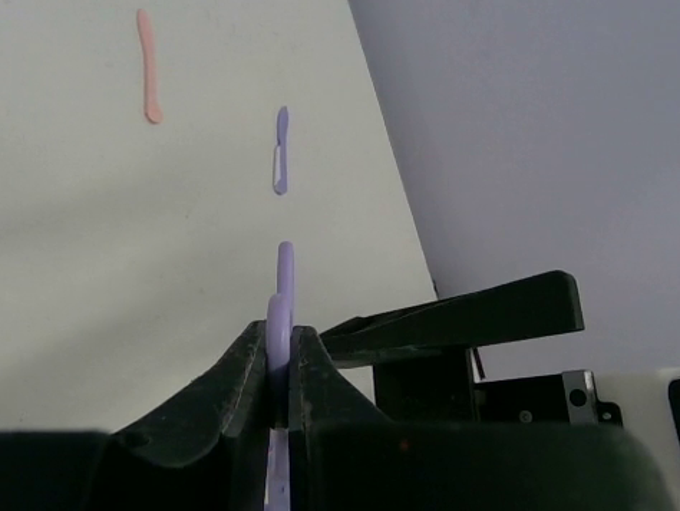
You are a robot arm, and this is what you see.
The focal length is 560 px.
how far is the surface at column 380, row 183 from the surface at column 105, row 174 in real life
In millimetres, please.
Approximately 403 millimetres.
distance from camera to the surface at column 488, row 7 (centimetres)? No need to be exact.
That's 73 centimetres.
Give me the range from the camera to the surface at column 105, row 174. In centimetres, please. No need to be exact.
I'd estimate 43 centimetres.
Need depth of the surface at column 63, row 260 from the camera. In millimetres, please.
396 millimetres or so.
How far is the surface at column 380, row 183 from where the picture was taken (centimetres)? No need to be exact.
About 76 centimetres from the camera.
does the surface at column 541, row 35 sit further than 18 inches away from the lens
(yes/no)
Yes.
